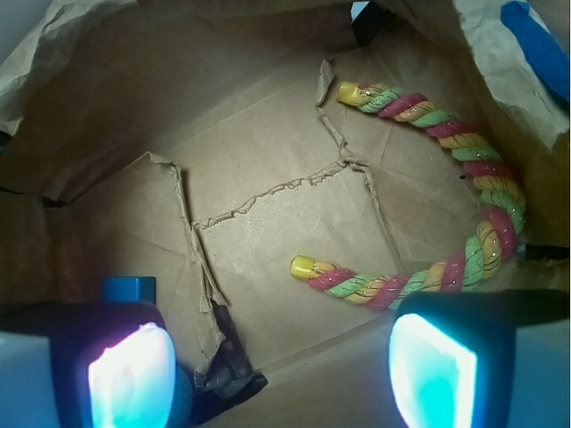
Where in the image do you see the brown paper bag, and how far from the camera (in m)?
(268,160), 0.197 m

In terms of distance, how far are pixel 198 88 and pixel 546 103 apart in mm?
191

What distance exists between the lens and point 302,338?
0.557ft

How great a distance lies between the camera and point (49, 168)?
185mm

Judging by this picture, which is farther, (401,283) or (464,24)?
(401,283)

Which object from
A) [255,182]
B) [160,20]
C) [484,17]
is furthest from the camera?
[255,182]

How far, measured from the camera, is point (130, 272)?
19.8 centimetres

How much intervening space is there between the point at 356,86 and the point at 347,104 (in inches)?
0.58

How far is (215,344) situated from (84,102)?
0.539 ft

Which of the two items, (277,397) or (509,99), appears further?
(277,397)

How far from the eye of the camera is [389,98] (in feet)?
0.576

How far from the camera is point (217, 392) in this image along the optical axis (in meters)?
0.170

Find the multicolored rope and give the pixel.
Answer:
[490,170]

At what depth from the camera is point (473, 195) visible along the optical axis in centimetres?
16.9

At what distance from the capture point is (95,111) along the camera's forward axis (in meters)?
0.180

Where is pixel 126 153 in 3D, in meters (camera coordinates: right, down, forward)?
(-0.108, -0.048, 0.215)

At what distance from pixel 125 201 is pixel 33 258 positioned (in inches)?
2.78

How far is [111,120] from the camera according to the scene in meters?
0.195

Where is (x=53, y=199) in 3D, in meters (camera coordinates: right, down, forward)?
(-0.160, -0.014, 0.207)
